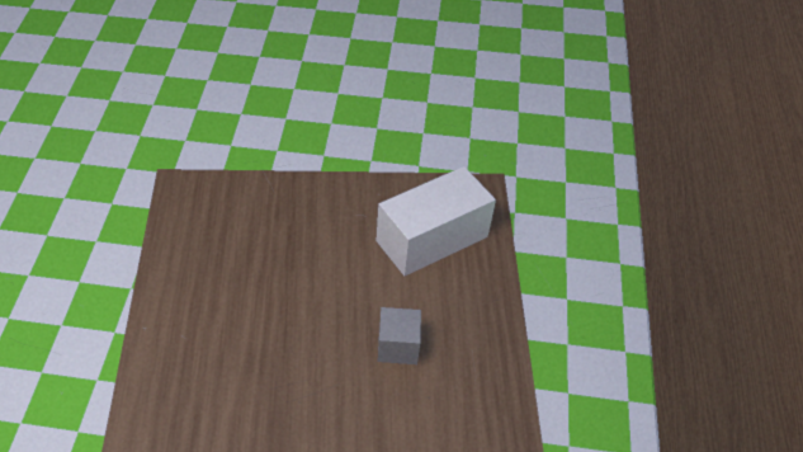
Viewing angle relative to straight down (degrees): 41
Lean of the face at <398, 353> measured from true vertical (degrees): 0
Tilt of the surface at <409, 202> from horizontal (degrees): 0
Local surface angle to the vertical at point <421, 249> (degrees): 0
